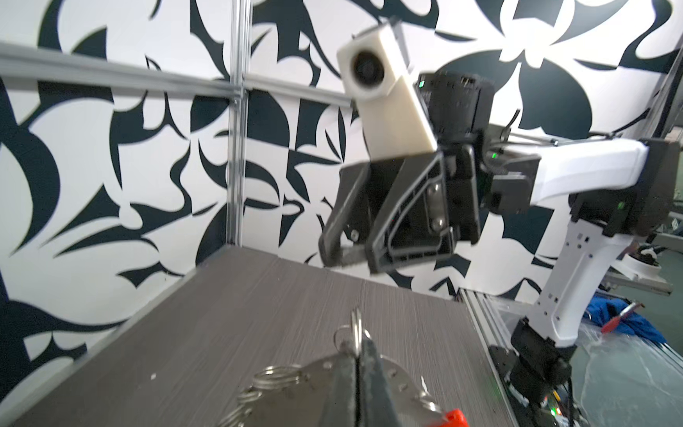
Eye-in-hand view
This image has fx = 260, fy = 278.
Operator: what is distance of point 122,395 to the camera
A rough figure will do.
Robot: Approximately 16 inches.
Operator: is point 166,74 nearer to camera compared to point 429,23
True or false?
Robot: True.
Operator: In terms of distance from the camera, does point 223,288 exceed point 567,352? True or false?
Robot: True.
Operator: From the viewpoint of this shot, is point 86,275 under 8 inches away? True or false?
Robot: False.
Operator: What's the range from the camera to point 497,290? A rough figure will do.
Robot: Approximately 31 inches.
